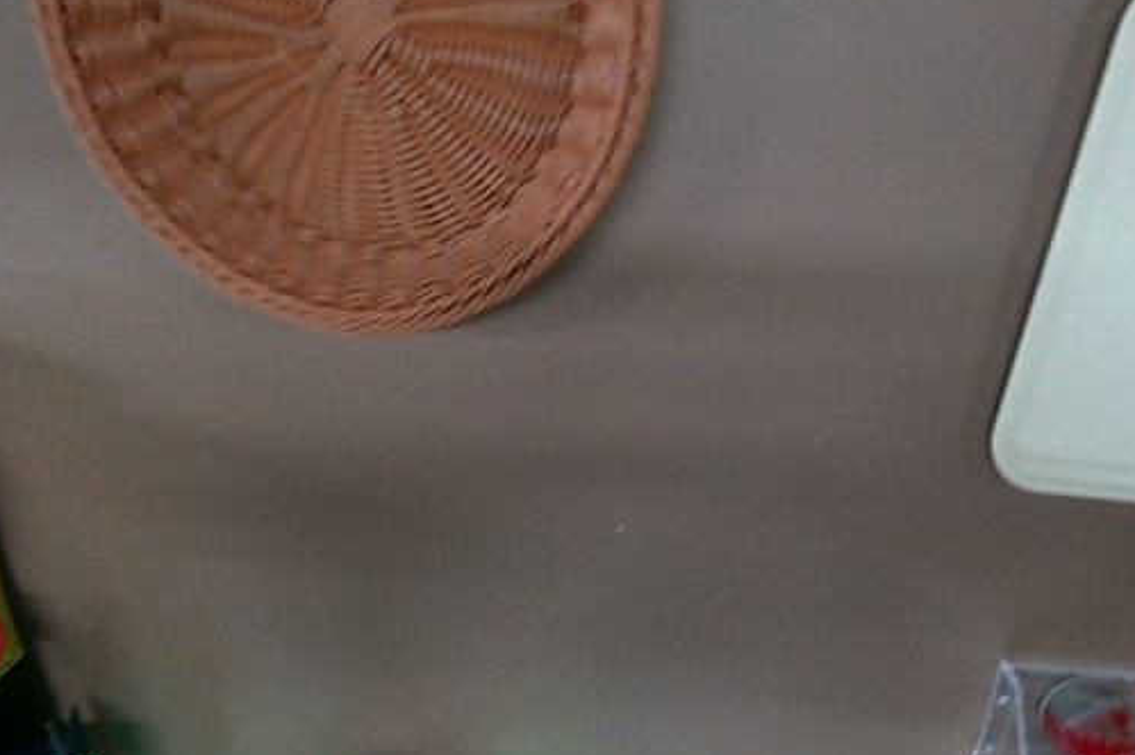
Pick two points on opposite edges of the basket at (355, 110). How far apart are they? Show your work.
Actual span ~ 27.3 cm
Edges: (87, 140), (638, 140)
Span in the image = 638 - 87 = 551 px
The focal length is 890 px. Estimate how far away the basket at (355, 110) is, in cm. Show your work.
Depth = focal length * actual span / span in the image = 890 * 27.3 / 551 = 44.1 cm
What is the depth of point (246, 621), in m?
0.644
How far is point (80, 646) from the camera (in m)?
0.678
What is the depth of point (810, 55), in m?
0.429
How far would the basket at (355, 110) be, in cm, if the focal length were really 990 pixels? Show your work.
Depth = focal length * actual span / span in the image = 990 * 27.3 / 551 = 49.1 cm
